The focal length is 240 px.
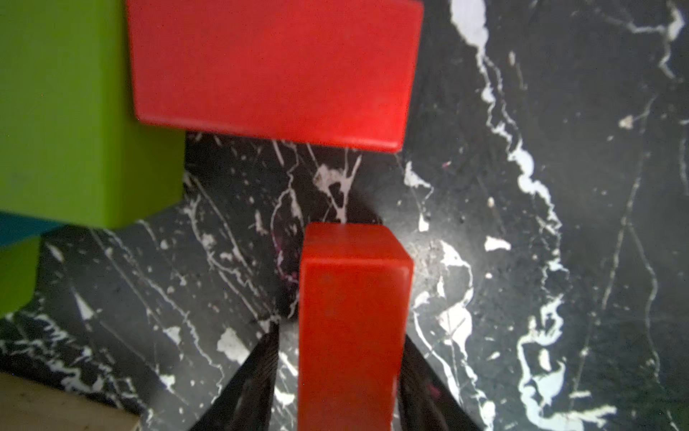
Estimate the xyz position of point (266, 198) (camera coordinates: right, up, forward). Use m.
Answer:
(-0.024, 0.004, 0.082)

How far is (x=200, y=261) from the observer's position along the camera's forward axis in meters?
0.086

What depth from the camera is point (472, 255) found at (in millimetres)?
93

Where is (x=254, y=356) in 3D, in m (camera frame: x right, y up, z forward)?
(-0.028, -0.045, 0.080)

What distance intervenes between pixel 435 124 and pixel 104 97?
85 millimetres

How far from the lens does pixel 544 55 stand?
7.8 cm

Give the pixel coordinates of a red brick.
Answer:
(354, 298)

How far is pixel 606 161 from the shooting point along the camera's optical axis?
88mm

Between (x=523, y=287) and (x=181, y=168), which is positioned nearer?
(x=181, y=168)

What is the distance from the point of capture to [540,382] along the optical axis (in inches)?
4.42

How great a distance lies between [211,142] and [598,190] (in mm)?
140

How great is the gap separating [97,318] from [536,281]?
0.171 m

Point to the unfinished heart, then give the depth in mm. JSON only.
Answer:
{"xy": [74, 112], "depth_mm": 46}

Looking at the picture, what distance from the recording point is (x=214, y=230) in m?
0.084

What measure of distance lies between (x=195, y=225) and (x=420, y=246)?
8.1cm

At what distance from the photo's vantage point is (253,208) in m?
0.083

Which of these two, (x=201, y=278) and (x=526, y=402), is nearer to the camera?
(x=201, y=278)

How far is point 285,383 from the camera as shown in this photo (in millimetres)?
102
